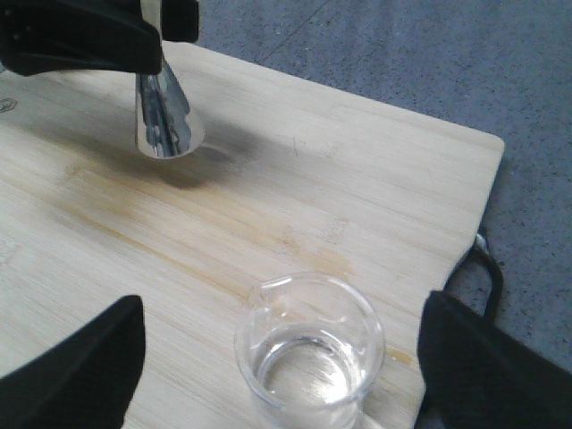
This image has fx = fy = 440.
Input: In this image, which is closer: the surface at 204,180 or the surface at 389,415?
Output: the surface at 389,415
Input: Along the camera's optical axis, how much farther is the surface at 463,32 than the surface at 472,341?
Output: around 0.344 m
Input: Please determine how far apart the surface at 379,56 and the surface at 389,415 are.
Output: around 0.318 m
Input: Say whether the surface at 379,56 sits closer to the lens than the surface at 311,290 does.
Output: no
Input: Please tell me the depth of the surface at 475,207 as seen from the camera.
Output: around 0.260 m
